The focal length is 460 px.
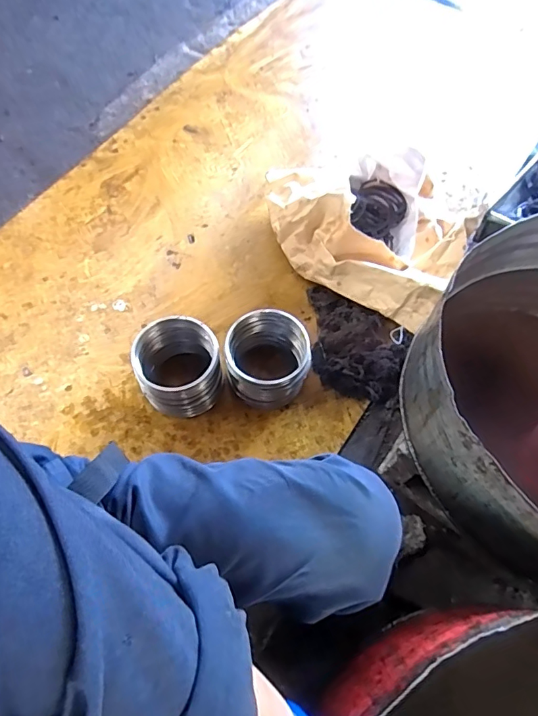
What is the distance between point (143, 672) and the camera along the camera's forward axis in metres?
0.225

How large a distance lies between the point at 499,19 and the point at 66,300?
5.280ft

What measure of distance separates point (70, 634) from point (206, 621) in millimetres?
97

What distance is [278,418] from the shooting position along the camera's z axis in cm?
94.9

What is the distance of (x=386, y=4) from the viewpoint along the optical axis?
58.53 inches

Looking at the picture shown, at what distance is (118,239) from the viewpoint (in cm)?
115.5

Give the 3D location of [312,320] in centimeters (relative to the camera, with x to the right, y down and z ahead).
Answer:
(9.9, -8.6, 104.1)

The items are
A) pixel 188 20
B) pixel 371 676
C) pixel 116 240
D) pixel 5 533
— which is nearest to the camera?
pixel 5 533

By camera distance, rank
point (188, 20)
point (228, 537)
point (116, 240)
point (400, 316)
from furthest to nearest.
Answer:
point (188, 20), point (116, 240), point (400, 316), point (228, 537)

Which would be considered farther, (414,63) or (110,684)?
(414,63)

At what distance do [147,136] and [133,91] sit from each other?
208mm

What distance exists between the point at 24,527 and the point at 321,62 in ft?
5.183

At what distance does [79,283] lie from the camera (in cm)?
109.9

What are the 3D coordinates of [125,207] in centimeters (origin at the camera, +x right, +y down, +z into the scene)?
(-37.6, -39.5, 119.6)

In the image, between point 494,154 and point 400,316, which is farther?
point 494,154

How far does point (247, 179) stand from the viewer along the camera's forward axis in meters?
1.210

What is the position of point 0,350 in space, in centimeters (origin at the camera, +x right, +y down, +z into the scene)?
(-60.0, -1.7, 102.3)

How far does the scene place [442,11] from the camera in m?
1.479

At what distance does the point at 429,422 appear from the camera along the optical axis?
65.9 cm

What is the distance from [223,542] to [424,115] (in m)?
1.286

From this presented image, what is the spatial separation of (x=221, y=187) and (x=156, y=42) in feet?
1.944

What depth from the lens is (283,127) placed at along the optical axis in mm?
1279

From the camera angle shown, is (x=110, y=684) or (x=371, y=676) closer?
(x=110, y=684)
